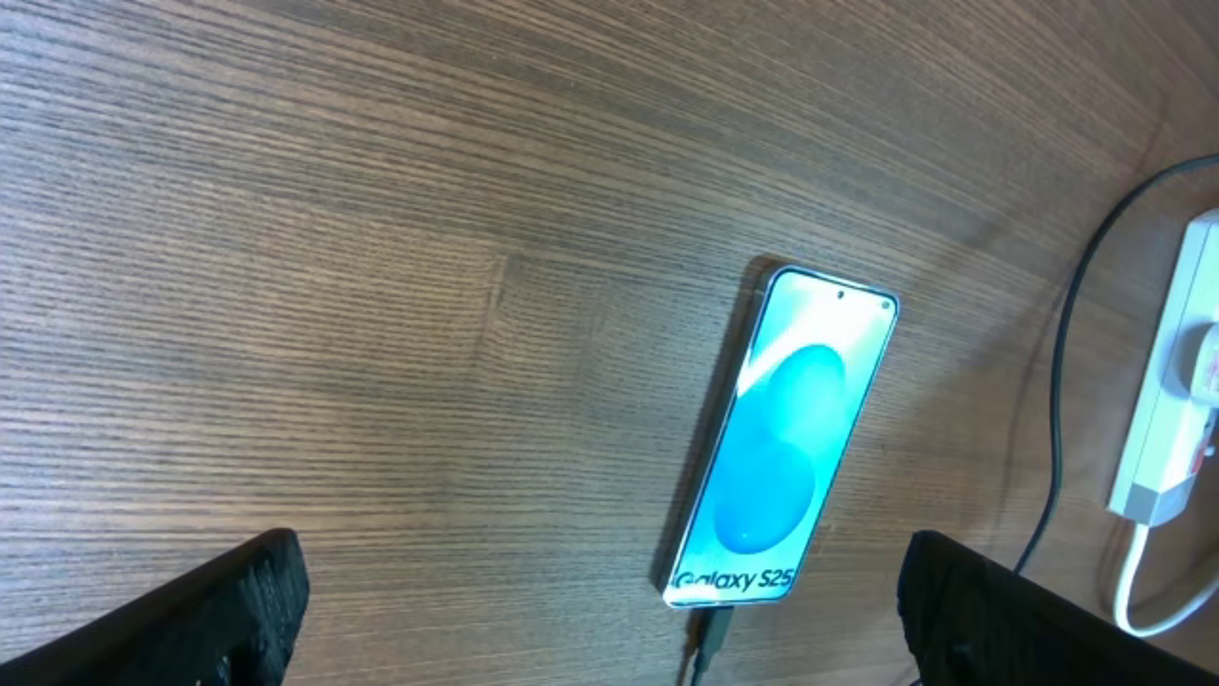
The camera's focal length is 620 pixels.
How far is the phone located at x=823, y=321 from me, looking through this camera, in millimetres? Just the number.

234

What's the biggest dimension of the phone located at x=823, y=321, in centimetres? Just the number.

14.4

